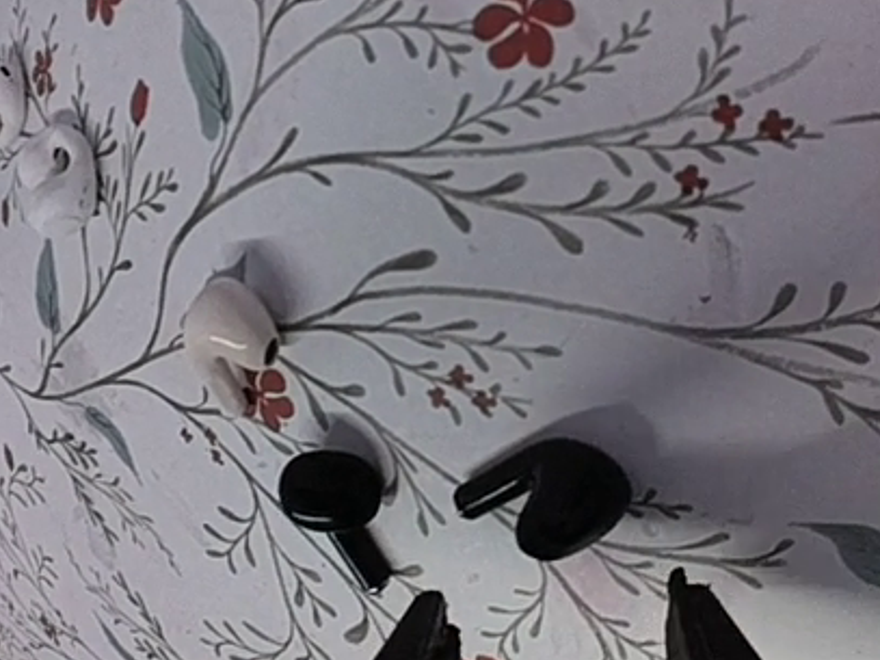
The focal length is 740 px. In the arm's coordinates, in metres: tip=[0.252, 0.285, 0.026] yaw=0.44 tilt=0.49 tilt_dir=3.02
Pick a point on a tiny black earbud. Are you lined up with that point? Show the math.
Tiny black earbud: at (329, 490)
Where the gripper would land: (610, 550)
Gap right in the image ~ -0.048 m
Gap up in the image ~ 0.005 m
Image right, in the arm's axes = (cos(yaw), sin(yaw)) = (cos(0.44), sin(0.44)) = (0.905, 0.426)
Image up, in the arm's axes = (-sin(yaw), cos(yaw)) = (-0.426, 0.905)
Move = gap right * image right + gap up * image up = -0.048 * (0.905, 0.426) + 0.005 * (-0.426, 0.905) = (-0.046, -0.016) m
Target = tip + move = (0.252, 0.285) + (-0.046, -0.016) = (0.206, 0.269) m
Length of the move = sqrt((-0.046)**2 + (-0.016)**2) = 0.049 m
Lined up (within 0.02 m)? 0.049 >= 0.02, so no
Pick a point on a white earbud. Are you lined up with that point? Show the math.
White earbud: at (230, 327)
Where the gripper would land: (610, 550)
Gap right in the image ~ -0.065 m
Gap up in the image ~ 0.034 m
Image right, in the arm's axes = (cos(yaw), sin(yaw)) = (cos(0.44), sin(0.44)) = (0.905, 0.426)
Image up, in the arm's axes = (-sin(yaw), cos(yaw)) = (-0.426, 0.905)
Move = gap right * image right + gap up * image up = -0.065 * (0.905, 0.426) + 0.034 * (-0.426, 0.905) = (-0.073, 0.003) m
Target = tip + move = (0.252, 0.285) + (-0.073, 0.003) = (0.179, 0.288) m
Length of the move = sqrt((-0.073)**2 + 0.003**2) = 0.073 m
Lined up (within 0.02 m)? 0.073 >= 0.02, so no
